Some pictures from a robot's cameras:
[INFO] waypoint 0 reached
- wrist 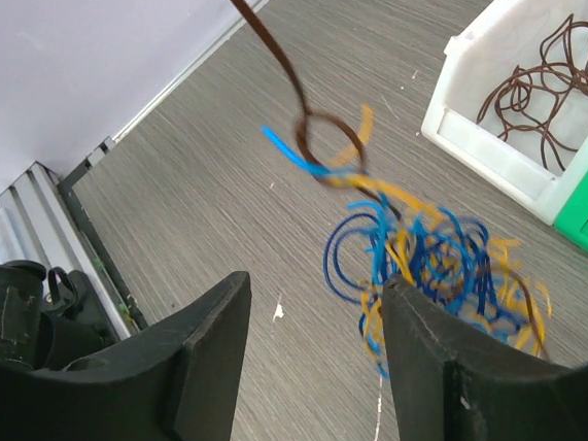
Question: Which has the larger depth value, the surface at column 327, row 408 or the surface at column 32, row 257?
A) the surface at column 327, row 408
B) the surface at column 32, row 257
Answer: B)

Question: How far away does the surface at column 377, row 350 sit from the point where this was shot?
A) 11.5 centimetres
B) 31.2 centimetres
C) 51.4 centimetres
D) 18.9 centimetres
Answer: B)

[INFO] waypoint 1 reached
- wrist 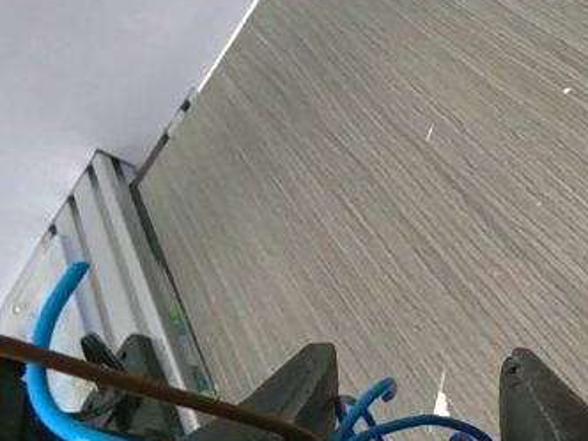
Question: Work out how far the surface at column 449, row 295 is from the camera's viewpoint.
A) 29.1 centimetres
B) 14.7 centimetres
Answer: A)

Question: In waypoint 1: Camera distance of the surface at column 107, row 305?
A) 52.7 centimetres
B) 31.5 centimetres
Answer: A)

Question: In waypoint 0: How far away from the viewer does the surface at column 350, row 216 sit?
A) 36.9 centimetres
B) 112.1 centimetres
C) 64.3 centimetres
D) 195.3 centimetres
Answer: A)

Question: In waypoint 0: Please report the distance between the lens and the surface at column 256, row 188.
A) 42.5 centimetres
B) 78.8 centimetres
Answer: A)

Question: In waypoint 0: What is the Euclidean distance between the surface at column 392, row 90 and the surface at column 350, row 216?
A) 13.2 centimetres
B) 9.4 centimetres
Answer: A)

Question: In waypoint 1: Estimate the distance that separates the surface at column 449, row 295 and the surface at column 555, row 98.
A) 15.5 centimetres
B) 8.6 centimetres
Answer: B)

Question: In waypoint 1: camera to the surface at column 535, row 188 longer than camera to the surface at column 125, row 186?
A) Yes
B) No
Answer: B)

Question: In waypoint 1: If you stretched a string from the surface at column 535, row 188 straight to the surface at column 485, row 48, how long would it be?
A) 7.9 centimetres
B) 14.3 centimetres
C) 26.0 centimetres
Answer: A)

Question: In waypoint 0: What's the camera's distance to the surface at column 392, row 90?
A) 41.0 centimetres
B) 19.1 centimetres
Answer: A)

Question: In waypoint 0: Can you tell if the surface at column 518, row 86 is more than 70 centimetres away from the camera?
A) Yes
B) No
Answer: B)

